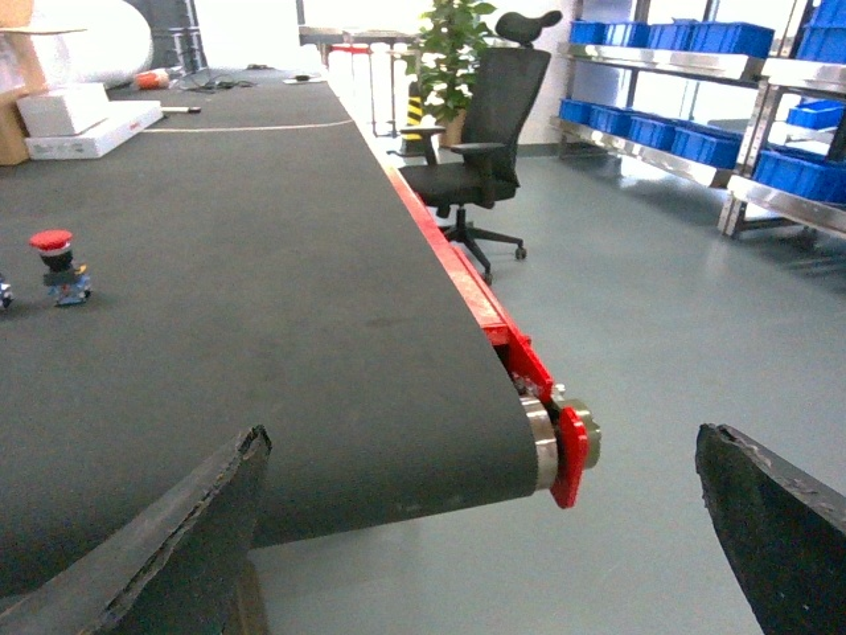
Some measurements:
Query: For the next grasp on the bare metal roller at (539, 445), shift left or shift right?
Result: right
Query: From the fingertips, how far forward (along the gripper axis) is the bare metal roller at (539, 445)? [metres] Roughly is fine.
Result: 0.26 m
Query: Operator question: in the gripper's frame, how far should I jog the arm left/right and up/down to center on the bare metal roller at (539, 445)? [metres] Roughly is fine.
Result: right: 0.08 m; down: 0.24 m
